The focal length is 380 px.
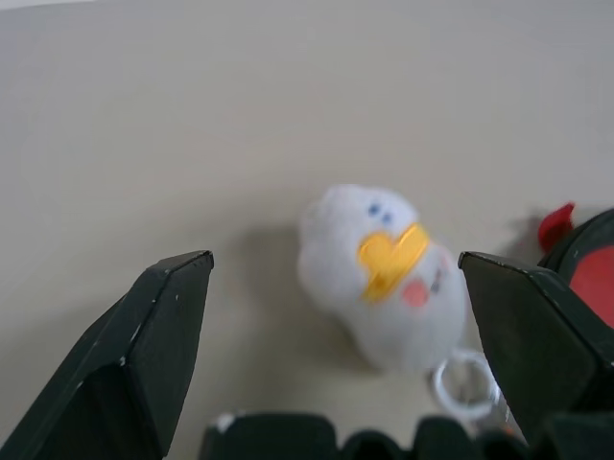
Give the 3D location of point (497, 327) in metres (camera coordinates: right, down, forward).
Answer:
(0.043, 0.022, 0.086)

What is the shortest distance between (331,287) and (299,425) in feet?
0.24

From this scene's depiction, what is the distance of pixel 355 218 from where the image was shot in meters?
0.13

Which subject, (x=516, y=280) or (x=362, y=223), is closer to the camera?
(x=516, y=280)

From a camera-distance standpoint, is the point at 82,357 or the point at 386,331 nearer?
the point at 82,357

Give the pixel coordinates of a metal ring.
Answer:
(462, 380)

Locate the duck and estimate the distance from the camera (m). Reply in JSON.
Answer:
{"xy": [384, 272], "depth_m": 0.123}

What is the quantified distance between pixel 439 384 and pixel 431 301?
0.130 feet

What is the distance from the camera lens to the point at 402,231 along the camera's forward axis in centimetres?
13.0

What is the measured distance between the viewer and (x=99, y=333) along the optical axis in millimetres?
63

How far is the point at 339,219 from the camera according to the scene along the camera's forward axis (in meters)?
0.13

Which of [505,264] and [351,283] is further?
[351,283]

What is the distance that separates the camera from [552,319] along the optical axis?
0.221 ft

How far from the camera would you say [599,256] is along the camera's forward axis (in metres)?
0.17

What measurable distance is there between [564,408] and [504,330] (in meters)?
0.02

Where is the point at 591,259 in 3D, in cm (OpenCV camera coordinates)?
(12.7, 1.2, 16.7)

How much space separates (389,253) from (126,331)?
0.282 feet

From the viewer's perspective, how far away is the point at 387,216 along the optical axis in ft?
0.43

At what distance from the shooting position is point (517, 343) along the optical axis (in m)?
0.08
